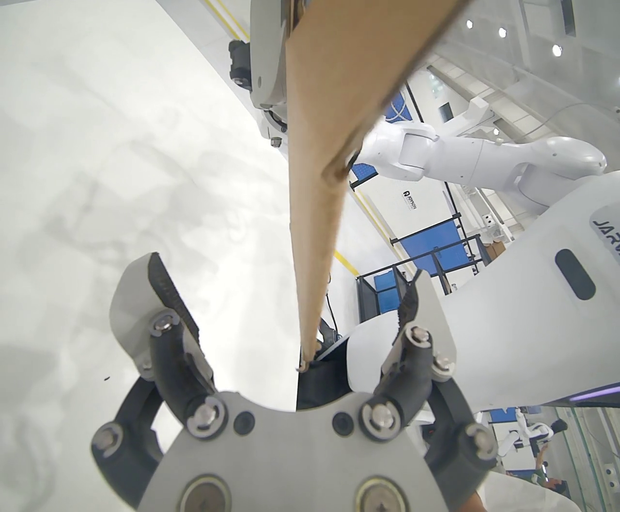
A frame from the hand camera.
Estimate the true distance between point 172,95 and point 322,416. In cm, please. Approx. 50.6 cm.
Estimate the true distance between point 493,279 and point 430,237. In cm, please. Approx. 362.2 cm.
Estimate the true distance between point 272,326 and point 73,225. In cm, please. Approx. 29.1 cm.
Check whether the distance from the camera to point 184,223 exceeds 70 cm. No.
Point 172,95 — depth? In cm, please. Approx. 38.1 cm.
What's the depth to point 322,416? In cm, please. Approx. 5.9 cm.
